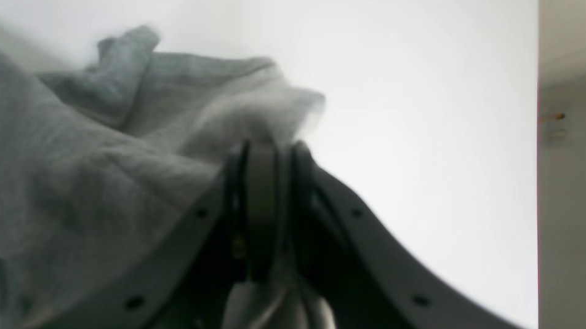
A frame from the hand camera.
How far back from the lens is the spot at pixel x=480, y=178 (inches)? 15.0
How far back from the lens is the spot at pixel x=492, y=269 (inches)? 14.6
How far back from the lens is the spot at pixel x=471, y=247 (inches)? 14.2
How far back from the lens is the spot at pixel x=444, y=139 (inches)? 14.3
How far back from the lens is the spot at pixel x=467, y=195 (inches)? 14.5
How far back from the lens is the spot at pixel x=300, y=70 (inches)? 11.8
